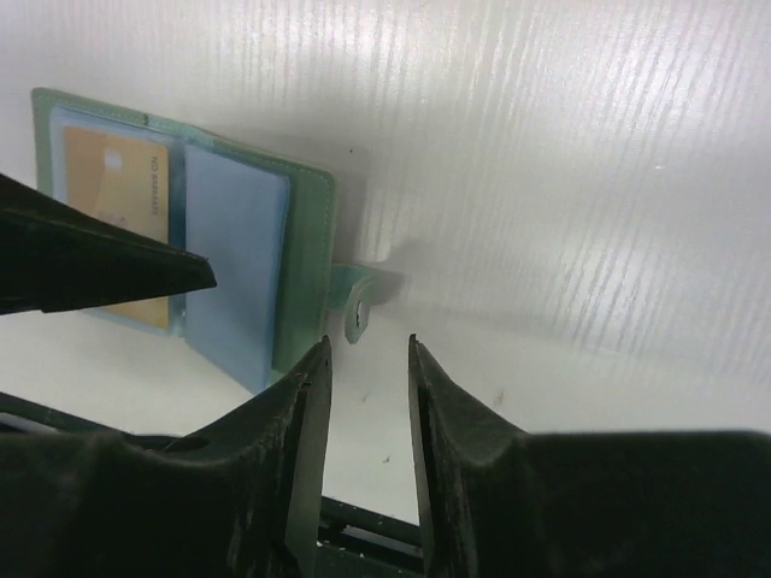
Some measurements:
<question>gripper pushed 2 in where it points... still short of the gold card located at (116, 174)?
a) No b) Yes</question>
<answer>b) Yes</answer>
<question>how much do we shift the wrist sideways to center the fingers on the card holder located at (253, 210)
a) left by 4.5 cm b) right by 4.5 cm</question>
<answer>a) left by 4.5 cm</answer>
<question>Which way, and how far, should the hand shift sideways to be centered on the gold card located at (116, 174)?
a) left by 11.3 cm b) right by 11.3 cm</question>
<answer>a) left by 11.3 cm</answer>
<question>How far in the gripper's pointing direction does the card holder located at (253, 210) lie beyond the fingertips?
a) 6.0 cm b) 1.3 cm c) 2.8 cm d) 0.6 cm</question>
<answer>a) 6.0 cm</answer>
